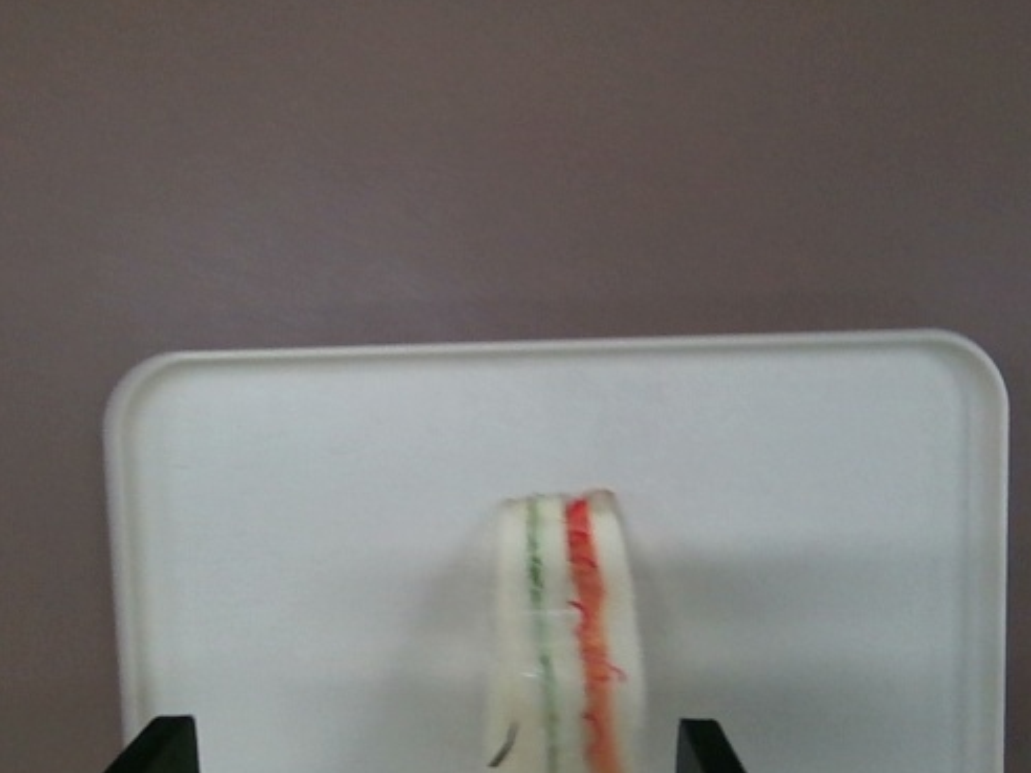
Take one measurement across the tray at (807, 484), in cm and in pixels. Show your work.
Real size ≈ 38.6 cm
Opposite edges: (122, 660), (1002, 633)
Size in pixels = √((1002 − 122)² + (660 − 633)²) = 880 px
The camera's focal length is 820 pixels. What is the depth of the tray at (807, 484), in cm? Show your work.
Distance = focal length × real size / size in pixels = 820 × 38.6 / 880 = 36.0 cm
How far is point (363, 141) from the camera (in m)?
0.341
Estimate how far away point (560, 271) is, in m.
0.344
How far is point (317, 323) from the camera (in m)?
0.345
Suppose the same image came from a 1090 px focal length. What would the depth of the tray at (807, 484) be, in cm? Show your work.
Distance = focal length × real size / size in pixels = 1090 × 38.6 / 880 = 47.8 cm
